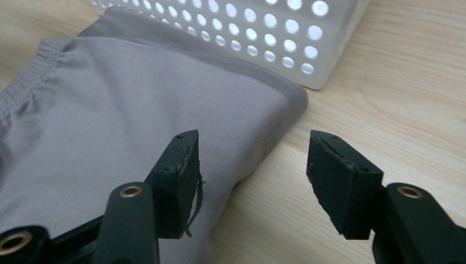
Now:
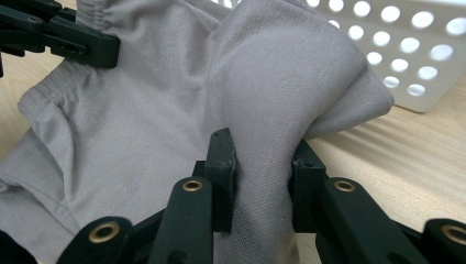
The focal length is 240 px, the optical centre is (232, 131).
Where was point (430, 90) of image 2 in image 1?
[317, 68]
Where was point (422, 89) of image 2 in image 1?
[311, 68]
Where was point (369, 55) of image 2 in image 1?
[266, 36]
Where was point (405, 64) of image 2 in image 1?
[293, 44]
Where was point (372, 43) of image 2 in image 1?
[264, 25]
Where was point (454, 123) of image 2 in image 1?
[342, 98]
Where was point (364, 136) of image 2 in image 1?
hidden
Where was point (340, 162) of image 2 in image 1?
hidden
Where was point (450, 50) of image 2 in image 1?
[320, 30]
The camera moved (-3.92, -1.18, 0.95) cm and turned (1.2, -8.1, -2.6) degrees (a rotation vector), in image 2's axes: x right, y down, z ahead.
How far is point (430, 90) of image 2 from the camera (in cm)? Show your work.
Same point in image 1: (317, 68)
Lens distortion: small
Corrected for the turn = (317, 68) rotated by (-1.2, 8.1, 2.6) degrees = (360, 74)
Disparity in x = 360 - 430 = -70 px
Pixels from centre = 360 - 232 = 128 px
Depth = (focal length × move right - pixels from centre × move ahead) / disparity = (240 × (-3.92) - 128 × 0.95) / (-70) = (-940.8 - 121.6) / (-70) = -1062.4 / (-70) = 15.2 cm
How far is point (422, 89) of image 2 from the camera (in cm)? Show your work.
Same point in image 1: (311, 68)
Lens distortion: small
Corrected for the turn = (311, 68) rotated by (-1.2, 8.1, 2.6) degrees = (353, 74)
Disparity in x = 353 - 422 = -69 px
Pixels from centre = 353 - 232 = 121 px
Depth = (focal length × move right - pixels from centre × move ahead) / disparity = (240 × (-3.92) - 121 × 0.95) / (-69) = (-940.8 - 114.95) / (-69) = -1055.75 / (-69) = 15.3 cm
